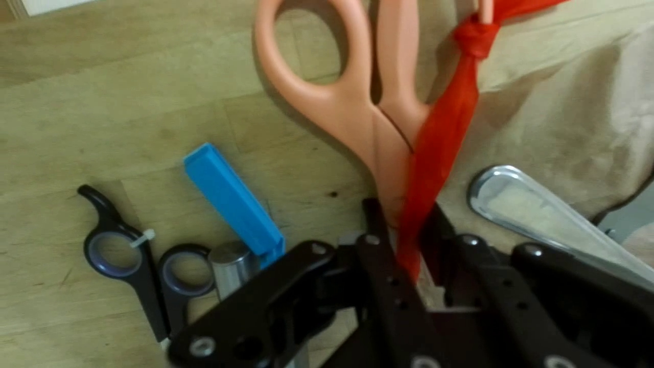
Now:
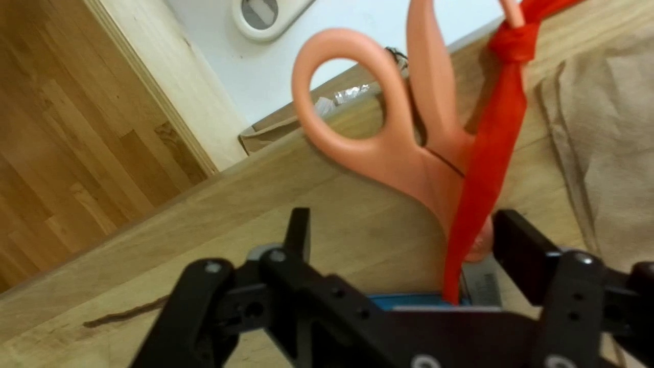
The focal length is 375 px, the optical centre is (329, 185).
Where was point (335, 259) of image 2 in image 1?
[119, 154]
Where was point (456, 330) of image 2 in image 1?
on the gripper
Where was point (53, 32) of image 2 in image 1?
out of view
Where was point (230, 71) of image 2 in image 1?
out of view
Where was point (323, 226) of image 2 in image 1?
[108, 112]
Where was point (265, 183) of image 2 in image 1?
[45, 42]
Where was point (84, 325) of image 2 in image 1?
out of view
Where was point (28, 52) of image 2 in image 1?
out of view
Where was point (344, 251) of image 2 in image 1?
[130, 147]
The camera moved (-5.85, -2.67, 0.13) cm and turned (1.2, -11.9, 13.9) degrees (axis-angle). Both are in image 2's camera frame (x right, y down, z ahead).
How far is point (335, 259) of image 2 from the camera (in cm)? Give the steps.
In image 1: (119, 154)
Lens distortion: small
Without the rotation = (119, 154) rotated by (-1.2, 11.9, -13.9) degrees = (211, 202)
Parallax in x = 211 - 335 = -124 px
Pixels from centre = 211 - 329 = -118 px
Depth = (focal length * move right - pixels from centre * move ahead) / parallax = (375 * (-5.85) - (-118) * 0.13) / (-124) = (-2193.75 - (-15.34)) / (-124) = -2178.41 / (-124) = 17.6 cm
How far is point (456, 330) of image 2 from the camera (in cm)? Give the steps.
In image 1: it moves with the camera, so can't triangulate
Depth ≈ 8.9 cm
